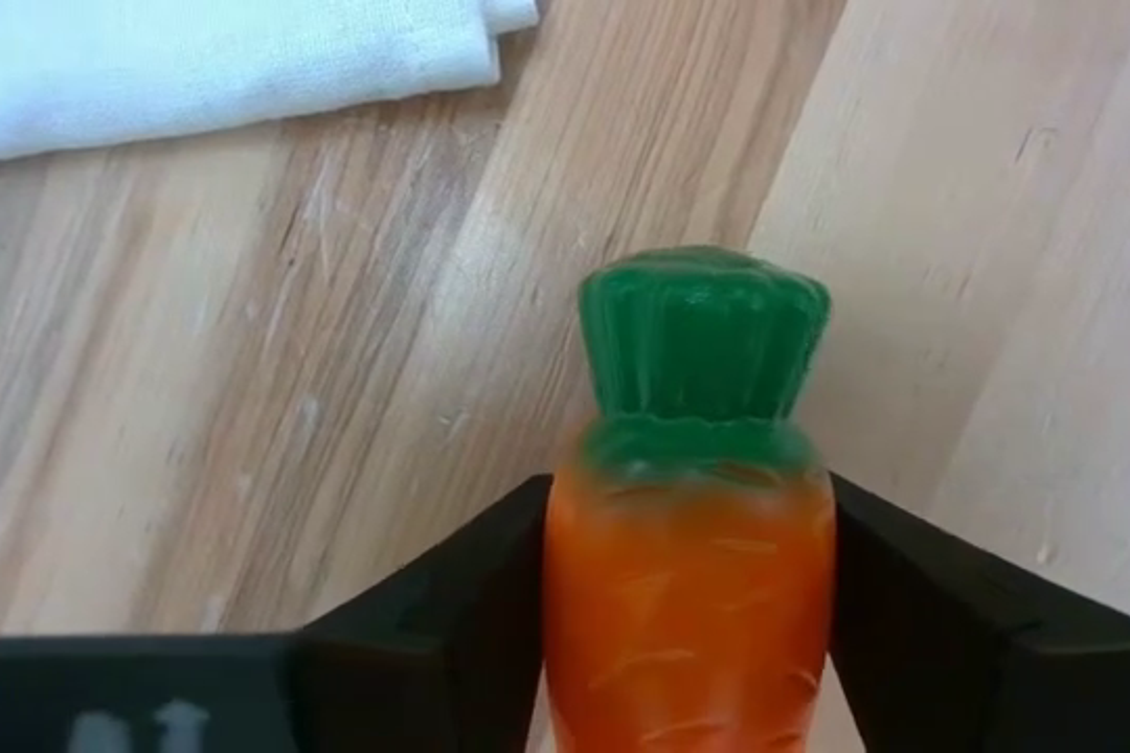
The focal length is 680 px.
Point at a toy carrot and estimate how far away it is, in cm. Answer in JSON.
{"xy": [691, 526], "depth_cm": 8.1}
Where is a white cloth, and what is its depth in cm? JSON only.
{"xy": [68, 74], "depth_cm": 10.7}
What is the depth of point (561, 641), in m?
0.09
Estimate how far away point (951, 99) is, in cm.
11.0
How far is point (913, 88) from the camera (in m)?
0.11
